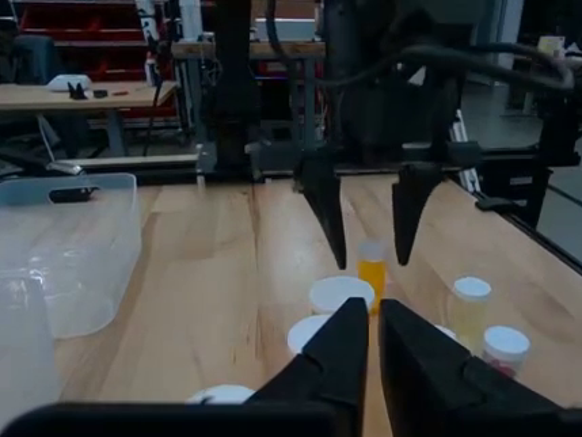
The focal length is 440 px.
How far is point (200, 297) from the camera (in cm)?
40.7
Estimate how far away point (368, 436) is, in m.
0.274
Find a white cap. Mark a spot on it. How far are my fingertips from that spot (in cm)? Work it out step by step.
Where the fingertips would meet: pixel (380, 324), depth ~ 11.0 cm
White cap: pixel (334, 289), depth ~ 30.4 cm
Ahead = object depth - fingertip depth = 30.4 - 11.0 = 19.4 cm
Right of the fingertips ~ -1.4 cm
Down from the fingertips ~ 1.0 cm
Straight-line distance = sqrt(ahead**2 + right**2 + down**2) = sqrt(19.4**2 + (-1.4)**2 + 1.0**2) = 19.5 cm
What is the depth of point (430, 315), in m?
0.388
